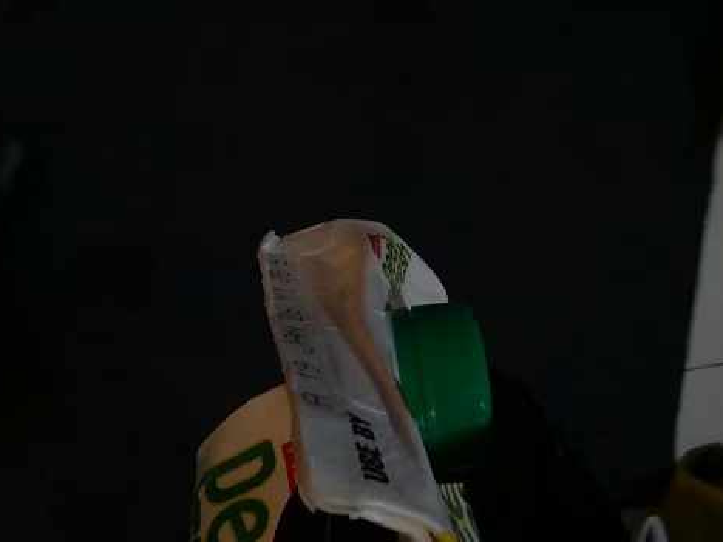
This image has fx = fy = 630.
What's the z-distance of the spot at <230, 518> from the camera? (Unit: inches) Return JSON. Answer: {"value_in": 4.7}
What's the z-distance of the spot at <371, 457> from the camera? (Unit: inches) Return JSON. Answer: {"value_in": 2.6}
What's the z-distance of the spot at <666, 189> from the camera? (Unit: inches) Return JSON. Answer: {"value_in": 31.0}
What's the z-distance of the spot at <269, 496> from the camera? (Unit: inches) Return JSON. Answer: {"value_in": 4.5}
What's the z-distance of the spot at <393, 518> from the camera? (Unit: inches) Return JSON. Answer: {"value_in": 2.4}
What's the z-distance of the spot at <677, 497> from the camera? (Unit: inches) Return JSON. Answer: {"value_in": 34.2}
